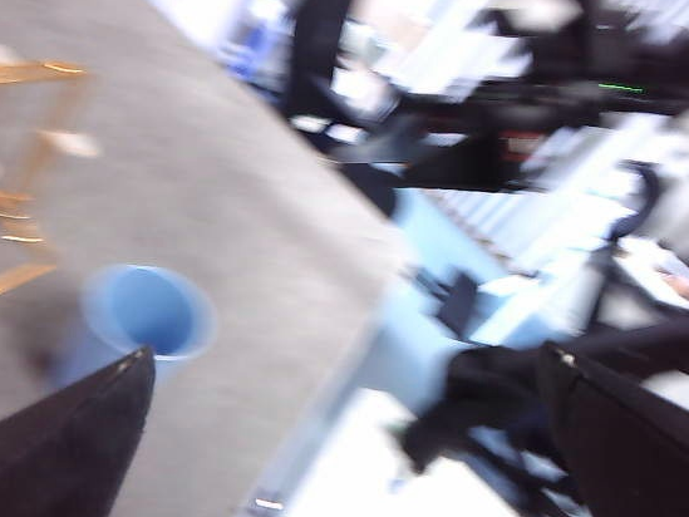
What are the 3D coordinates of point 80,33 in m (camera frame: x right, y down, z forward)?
(-0.373, -0.319, 0.806)

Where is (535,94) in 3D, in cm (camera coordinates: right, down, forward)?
(12.7, -11.0, 38.0)

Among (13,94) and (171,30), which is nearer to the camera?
(13,94)

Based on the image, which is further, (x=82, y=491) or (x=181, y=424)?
(x=181, y=424)

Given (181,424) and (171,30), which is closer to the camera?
(181,424)

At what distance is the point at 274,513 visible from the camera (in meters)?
0.487

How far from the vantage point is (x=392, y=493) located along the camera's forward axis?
584 mm

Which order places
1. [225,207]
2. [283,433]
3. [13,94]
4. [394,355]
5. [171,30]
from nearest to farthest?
[283,433] → [13,94] → [225,207] → [171,30] → [394,355]

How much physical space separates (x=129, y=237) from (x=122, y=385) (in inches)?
20.51

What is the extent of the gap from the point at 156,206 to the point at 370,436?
356 mm

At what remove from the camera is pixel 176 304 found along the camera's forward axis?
1.452ft

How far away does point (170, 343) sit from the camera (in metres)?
0.438

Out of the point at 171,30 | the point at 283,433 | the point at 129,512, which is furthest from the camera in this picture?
the point at 171,30

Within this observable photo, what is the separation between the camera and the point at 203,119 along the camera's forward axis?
2.829 feet

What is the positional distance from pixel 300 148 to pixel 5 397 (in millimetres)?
686

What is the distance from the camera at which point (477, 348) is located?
0.632m

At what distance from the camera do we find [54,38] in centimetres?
75.8

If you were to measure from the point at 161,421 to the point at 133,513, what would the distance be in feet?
0.261

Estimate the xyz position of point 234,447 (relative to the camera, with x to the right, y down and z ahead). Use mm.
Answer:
(-97, 166, 505)

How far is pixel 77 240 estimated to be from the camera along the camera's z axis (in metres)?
0.555

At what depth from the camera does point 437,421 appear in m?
0.608

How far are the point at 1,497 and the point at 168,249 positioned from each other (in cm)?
56.5

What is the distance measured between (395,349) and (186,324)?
1.905 m
